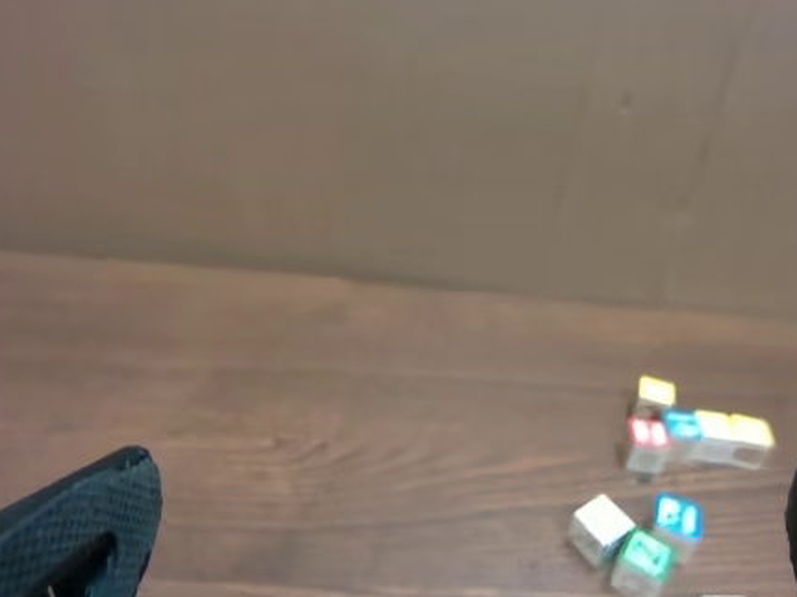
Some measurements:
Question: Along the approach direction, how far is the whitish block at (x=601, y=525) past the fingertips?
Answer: 21.8 cm forward.

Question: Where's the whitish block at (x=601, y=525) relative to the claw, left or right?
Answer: Right.

